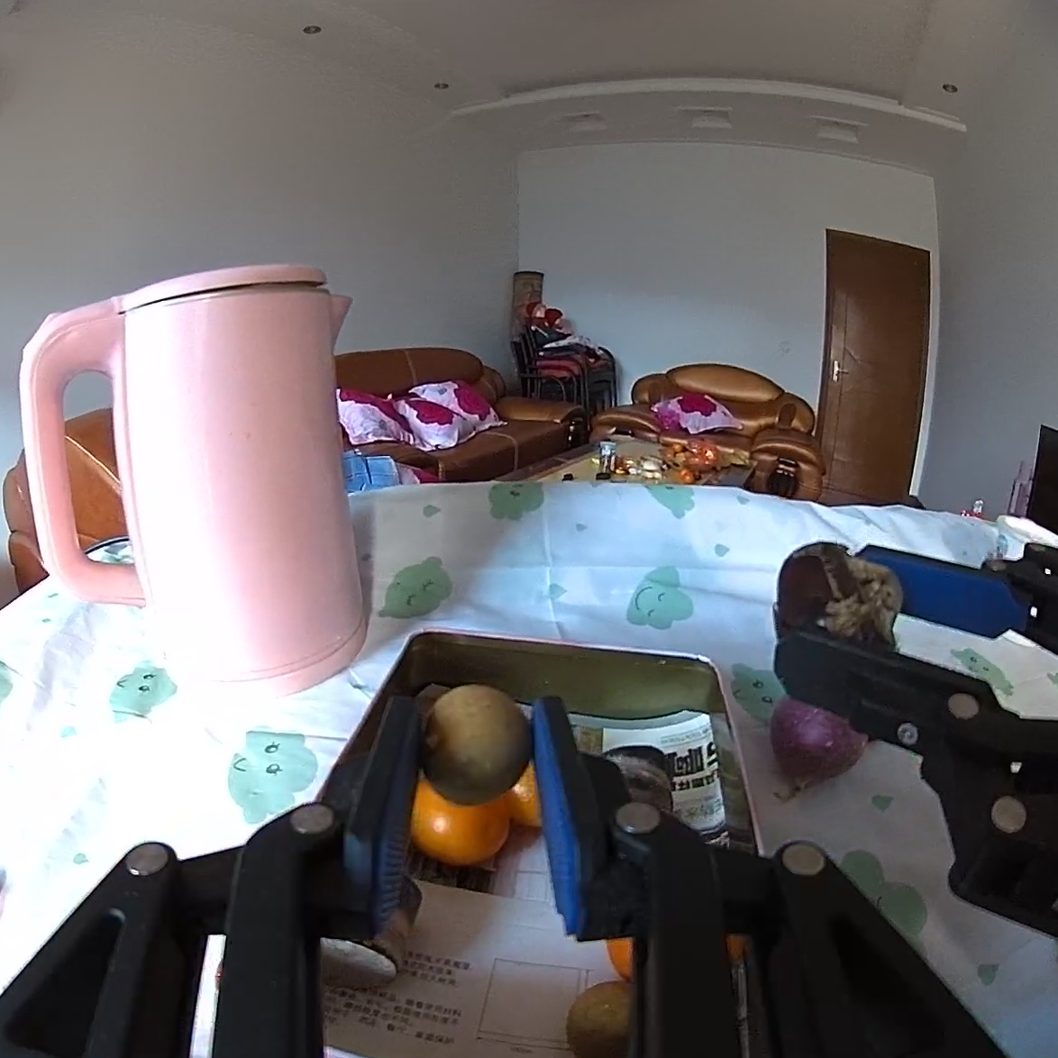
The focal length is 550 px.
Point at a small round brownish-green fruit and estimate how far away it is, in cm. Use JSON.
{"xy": [478, 737], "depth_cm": 11.2}
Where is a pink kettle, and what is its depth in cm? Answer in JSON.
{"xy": [218, 367], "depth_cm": 22.3}
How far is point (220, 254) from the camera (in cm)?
211.6
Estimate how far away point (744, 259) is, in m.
3.35
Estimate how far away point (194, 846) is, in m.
0.19
